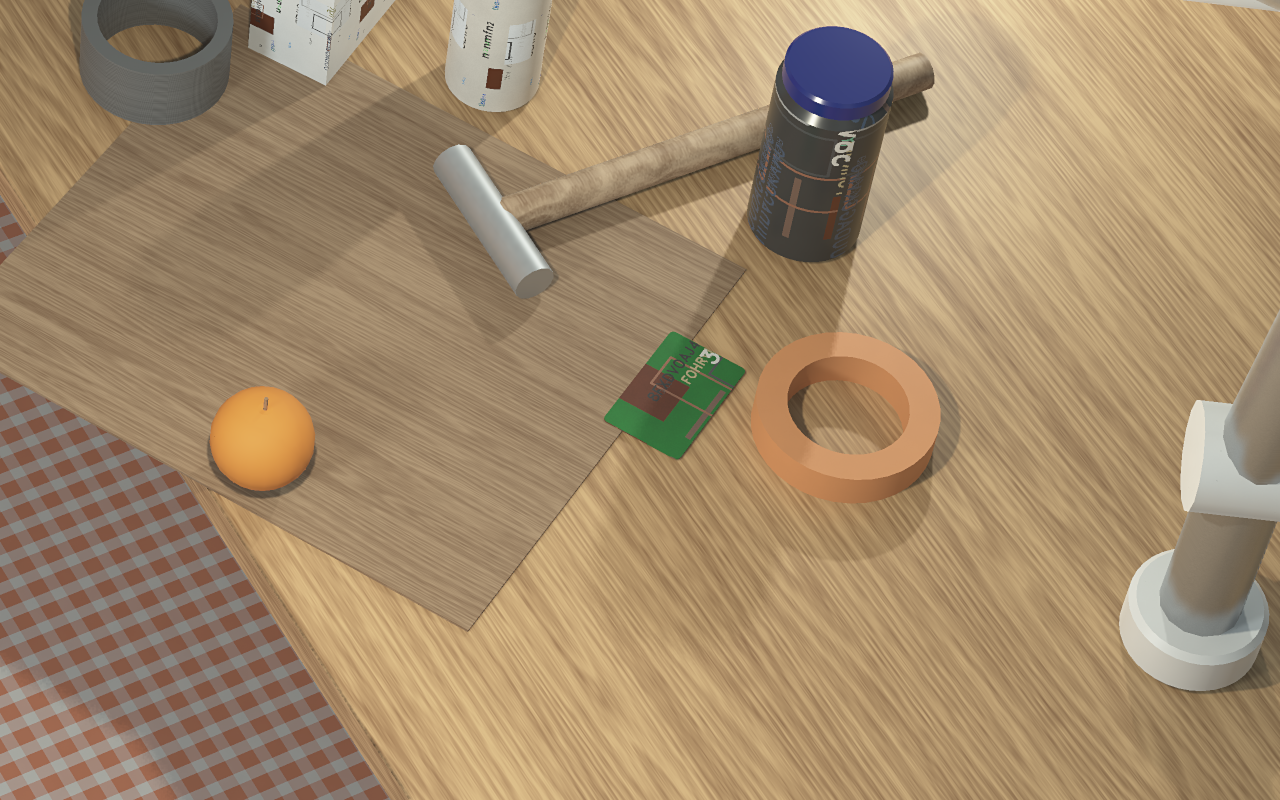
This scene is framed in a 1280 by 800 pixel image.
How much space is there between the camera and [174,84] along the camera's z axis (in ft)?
9.392

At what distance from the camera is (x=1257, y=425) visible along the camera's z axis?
252.9 centimetres

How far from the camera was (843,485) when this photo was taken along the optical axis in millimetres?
2761

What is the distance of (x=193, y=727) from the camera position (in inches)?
132.86

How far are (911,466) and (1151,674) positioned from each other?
0.634ft

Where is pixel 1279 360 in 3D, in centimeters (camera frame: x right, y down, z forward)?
(34.6, -2.1, 247.0)

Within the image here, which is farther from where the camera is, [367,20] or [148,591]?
[148,591]

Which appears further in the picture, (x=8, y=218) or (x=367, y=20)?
(x=8, y=218)

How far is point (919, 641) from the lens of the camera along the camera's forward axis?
2.718 metres

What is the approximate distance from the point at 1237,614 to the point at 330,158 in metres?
0.646

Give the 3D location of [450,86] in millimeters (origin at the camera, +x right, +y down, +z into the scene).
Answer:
(-122, -201, 2931)

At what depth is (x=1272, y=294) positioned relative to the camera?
292.0 cm

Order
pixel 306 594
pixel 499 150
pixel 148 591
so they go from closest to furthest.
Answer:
pixel 306 594
pixel 499 150
pixel 148 591

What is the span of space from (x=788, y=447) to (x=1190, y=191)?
373 mm

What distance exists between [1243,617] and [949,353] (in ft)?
0.885

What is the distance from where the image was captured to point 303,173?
288.0 cm

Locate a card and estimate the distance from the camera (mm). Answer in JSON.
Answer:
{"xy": [674, 395], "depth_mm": 2806}

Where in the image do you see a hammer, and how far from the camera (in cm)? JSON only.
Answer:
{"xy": [605, 182], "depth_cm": 287.6}

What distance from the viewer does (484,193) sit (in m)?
2.854
